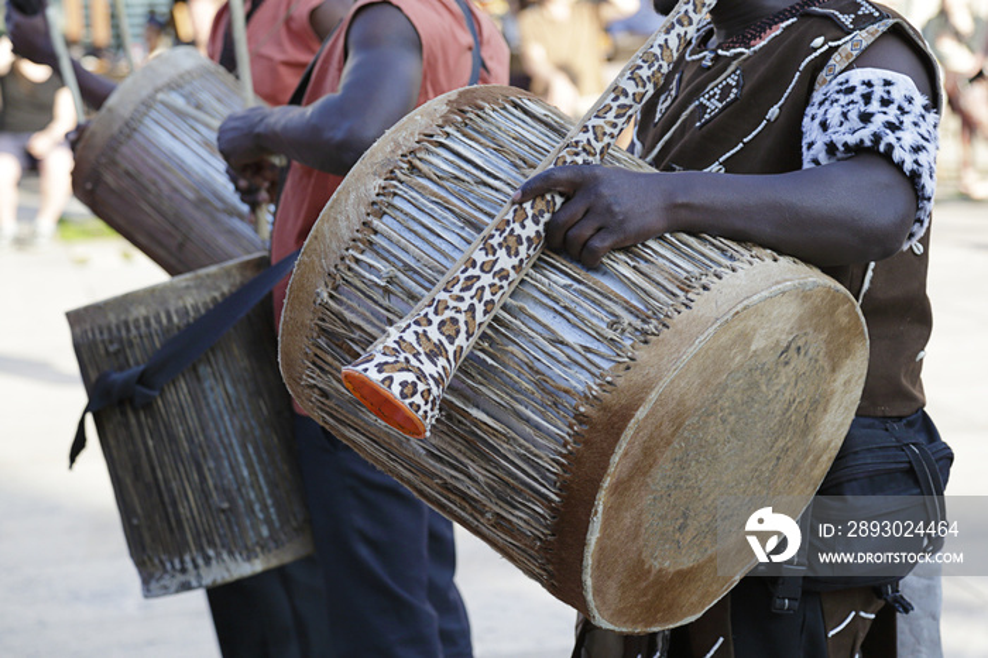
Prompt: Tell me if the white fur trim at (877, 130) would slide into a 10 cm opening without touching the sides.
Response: no

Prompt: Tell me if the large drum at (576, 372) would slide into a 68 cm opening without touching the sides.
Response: yes

